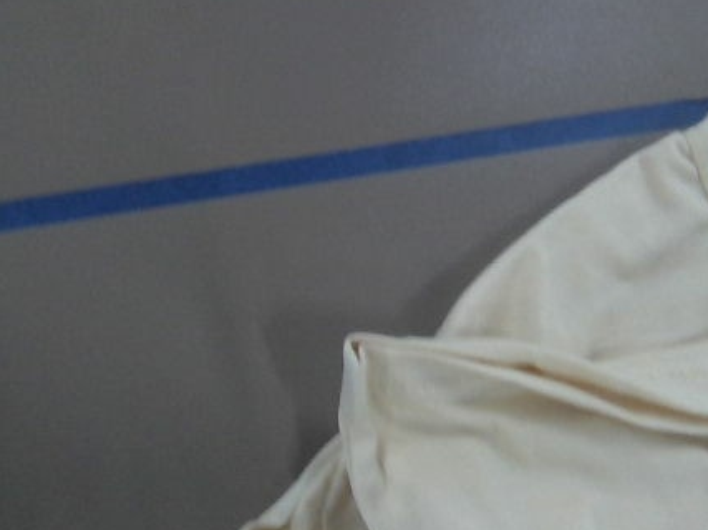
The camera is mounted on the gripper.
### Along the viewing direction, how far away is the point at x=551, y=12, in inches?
Approx. 10.8 in.

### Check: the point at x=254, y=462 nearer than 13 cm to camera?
No.

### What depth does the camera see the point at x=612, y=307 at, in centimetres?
Approx. 24.4 cm.

